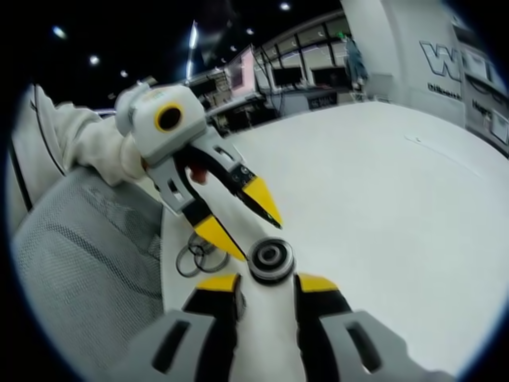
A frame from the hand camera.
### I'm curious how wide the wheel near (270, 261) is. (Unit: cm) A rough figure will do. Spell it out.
four centimetres

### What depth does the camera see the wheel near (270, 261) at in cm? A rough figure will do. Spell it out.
thirteen centimetres

